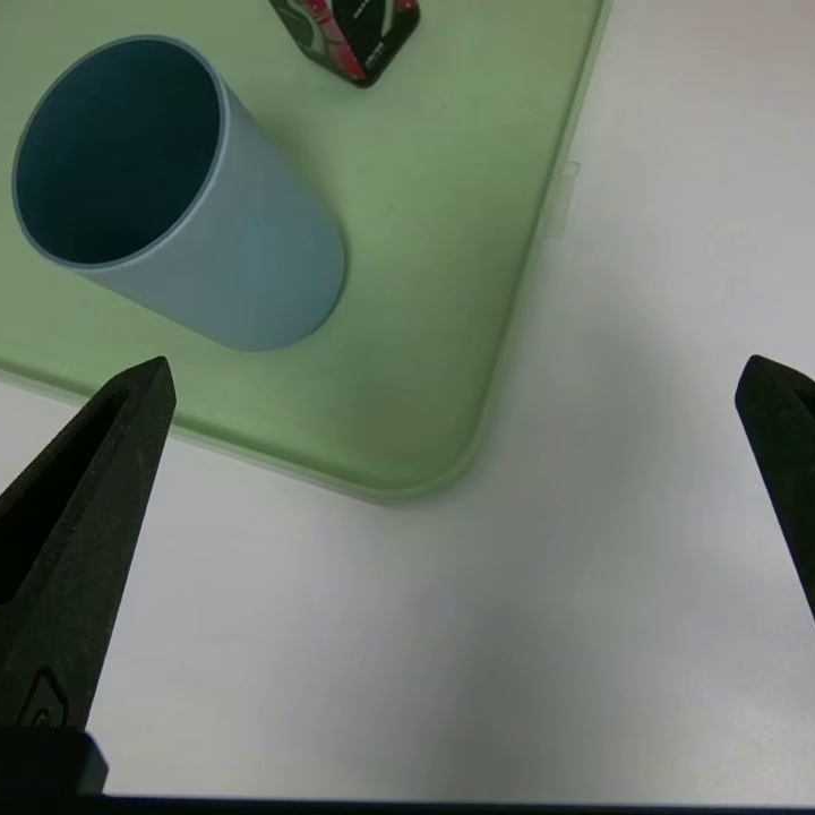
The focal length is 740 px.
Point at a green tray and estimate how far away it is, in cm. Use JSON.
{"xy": [355, 409], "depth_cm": 28.1}
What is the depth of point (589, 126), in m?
0.276
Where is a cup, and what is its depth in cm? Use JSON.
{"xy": [205, 188], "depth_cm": 19.0}
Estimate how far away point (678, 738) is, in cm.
22.8
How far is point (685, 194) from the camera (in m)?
0.260
